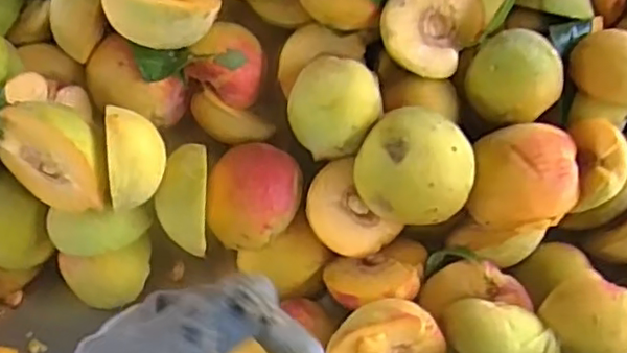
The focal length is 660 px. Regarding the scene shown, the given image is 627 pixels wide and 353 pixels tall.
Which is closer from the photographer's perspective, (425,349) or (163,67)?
(425,349)

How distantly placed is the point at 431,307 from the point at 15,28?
1.043ft

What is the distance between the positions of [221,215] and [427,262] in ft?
0.424

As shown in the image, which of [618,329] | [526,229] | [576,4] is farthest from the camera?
[576,4]

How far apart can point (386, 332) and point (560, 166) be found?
138mm

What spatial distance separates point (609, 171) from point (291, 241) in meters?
0.194

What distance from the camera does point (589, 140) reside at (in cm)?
39.8

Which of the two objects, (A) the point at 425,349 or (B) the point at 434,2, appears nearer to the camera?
(A) the point at 425,349

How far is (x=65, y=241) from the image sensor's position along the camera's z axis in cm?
40.8

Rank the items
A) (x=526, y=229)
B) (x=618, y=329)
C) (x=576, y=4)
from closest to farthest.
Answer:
(x=618, y=329) < (x=526, y=229) < (x=576, y=4)

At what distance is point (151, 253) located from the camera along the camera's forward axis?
17.04 inches

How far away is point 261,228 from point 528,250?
0.160 m

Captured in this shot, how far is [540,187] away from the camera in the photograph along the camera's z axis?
380 mm

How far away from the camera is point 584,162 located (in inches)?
15.70

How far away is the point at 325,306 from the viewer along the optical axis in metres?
0.422

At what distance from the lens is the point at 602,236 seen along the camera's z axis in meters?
0.416

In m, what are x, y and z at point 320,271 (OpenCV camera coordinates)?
(0.004, 0.059, 0.416)

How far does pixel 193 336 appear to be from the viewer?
0.806 ft

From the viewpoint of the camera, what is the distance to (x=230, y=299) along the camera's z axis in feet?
0.845

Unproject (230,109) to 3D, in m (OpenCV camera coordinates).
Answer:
(-0.052, -0.042, 0.417)

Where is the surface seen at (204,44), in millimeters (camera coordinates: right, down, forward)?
(-68, -82, 412)

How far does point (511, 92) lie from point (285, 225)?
6.30 inches
